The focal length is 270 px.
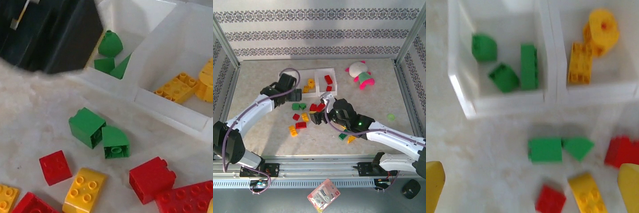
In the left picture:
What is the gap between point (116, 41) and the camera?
454 mm

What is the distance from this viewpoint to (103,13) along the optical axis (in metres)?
0.44

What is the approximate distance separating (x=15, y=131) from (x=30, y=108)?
0.04 m

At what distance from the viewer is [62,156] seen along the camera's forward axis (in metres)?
0.33

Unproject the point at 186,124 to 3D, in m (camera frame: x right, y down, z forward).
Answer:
(0.094, 0.021, 0.327)

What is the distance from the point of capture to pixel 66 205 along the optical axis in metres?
0.29

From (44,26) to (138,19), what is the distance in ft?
1.14

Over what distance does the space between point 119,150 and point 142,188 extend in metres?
0.07

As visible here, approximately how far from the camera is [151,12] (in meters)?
0.45

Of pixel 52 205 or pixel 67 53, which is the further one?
pixel 52 205

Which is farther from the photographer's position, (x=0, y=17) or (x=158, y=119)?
(x=158, y=119)

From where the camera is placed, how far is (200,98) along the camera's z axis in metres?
0.39

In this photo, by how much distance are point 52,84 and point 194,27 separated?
0.24 metres

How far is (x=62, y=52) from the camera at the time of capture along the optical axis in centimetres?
16.6

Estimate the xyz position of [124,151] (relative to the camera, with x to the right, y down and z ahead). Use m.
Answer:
(0.022, 0.057, 0.341)

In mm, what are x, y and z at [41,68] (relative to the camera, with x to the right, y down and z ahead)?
(-41, -24, 166)

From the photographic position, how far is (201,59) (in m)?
0.44

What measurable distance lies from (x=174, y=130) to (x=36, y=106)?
0.21 meters

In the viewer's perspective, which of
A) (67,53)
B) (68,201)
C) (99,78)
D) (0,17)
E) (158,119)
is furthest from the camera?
(99,78)

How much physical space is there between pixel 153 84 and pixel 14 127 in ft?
0.72

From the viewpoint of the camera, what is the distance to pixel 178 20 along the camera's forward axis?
38.8 centimetres

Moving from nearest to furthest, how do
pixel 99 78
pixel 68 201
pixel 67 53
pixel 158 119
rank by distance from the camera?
pixel 67 53
pixel 68 201
pixel 158 119
pixel 99 78

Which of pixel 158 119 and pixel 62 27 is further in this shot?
pixel 158 119
